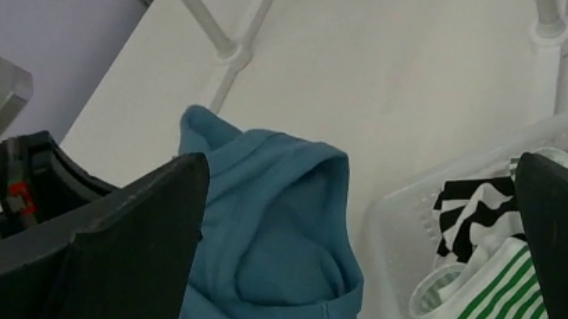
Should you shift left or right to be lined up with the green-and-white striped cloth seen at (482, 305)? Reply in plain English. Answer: The side of the gripper that the green-and-white striped cloth seen at (482, 305) is on is the right.
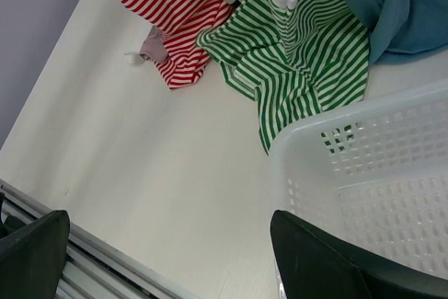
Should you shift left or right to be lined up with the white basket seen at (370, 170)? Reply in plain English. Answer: The side of the gripper that the white basket seen at (370, 170) is on is the right.
